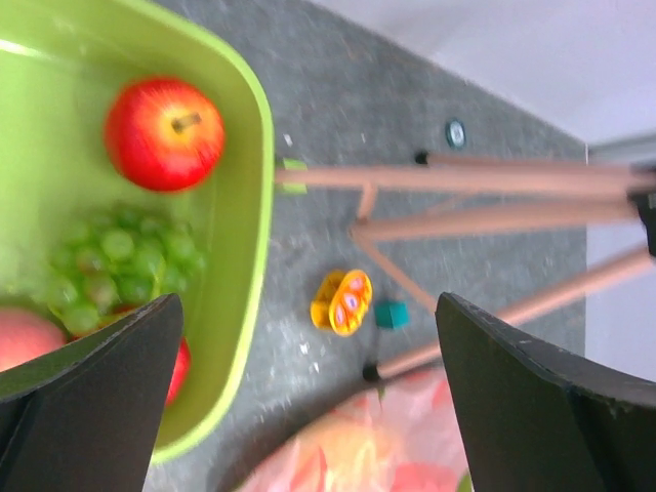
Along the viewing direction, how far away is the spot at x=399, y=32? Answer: 50.9 centimetres.
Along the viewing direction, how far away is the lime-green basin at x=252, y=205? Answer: 31.1 centimetres.
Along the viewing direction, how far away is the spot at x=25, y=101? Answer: 28.9 centimetres.
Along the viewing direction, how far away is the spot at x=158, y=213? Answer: 34.1 centimetres.
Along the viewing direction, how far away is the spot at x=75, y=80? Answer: 30.5 centimetres.
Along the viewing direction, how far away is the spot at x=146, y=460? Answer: 11.4 centimetres.
